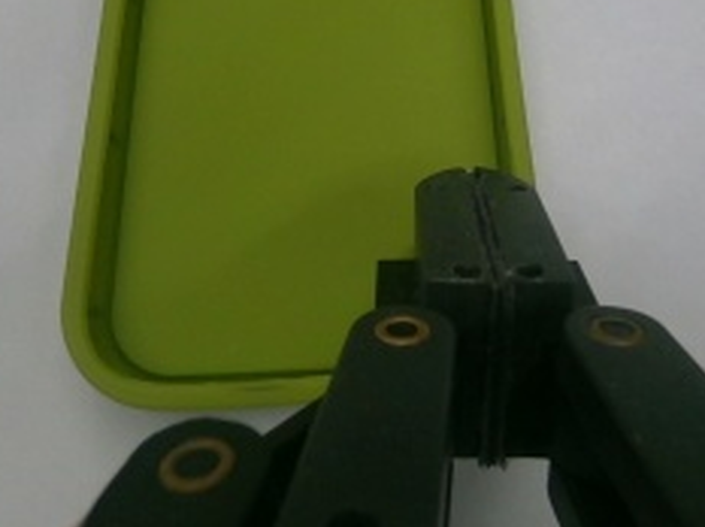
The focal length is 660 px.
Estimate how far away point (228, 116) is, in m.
0.12
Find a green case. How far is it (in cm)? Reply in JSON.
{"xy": [307, 65], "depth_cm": 12.9}
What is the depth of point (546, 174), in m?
0.12
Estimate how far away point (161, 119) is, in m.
0.11
